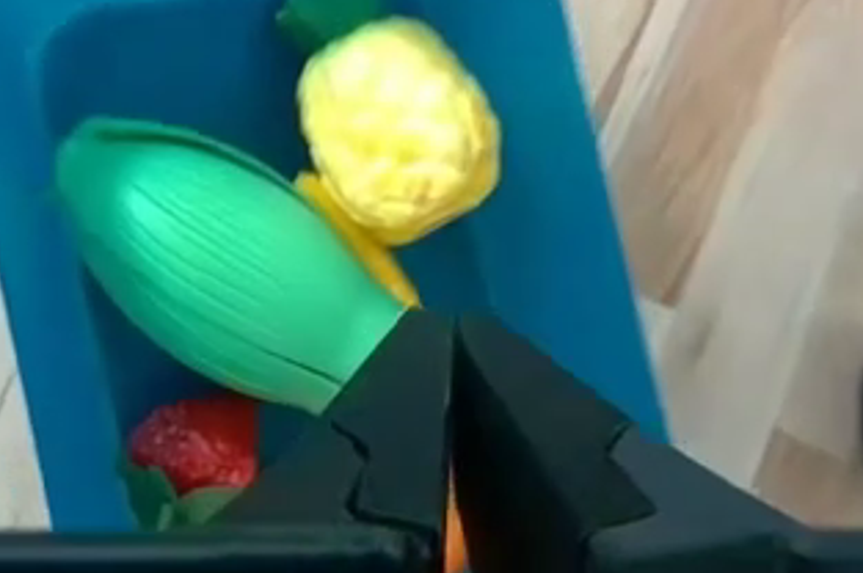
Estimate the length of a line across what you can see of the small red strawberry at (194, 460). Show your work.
Physical span: about 3.0 cm
Opposite edges: (125, 471), (256, 451)
Span in pixels = sqrt((256 - 125)^2 + (471 - 451)^2) = 133 px
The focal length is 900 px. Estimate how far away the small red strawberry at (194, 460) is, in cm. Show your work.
Distance = focal length * physical span / span in pixels = 900 * 3.0 / 133 = 20.3 cm
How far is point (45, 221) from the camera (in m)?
0.210
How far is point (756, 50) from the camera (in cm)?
28.2
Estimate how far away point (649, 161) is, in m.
0.271
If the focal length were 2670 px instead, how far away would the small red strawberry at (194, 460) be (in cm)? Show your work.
Distance = focal length * physical span / span in pixels = 2670 * 3.0 / 133 = 60.2 cm
